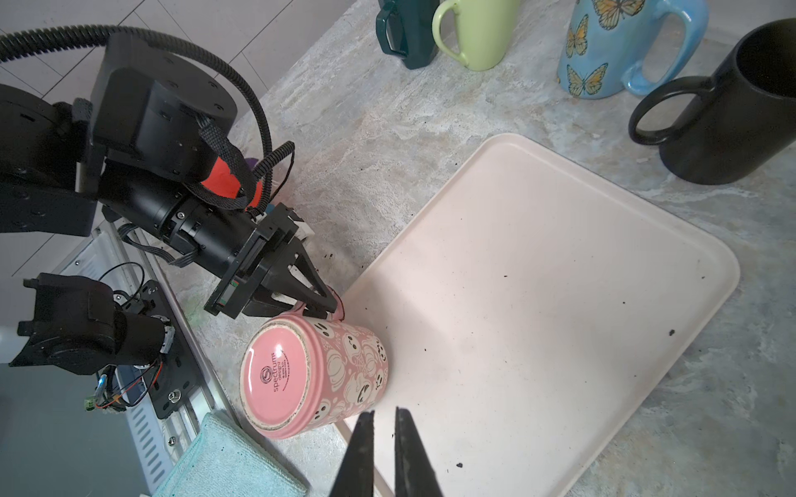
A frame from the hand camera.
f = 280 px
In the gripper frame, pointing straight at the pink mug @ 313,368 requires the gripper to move down.
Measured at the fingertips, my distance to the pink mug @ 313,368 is 11.1 cm.
